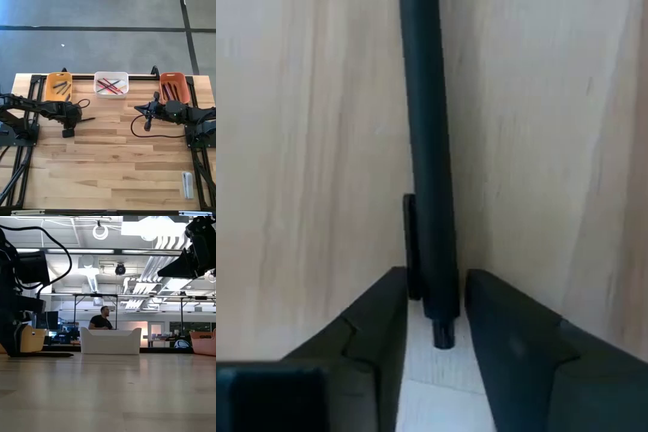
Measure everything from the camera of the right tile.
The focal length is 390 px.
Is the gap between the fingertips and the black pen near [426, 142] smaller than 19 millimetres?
No
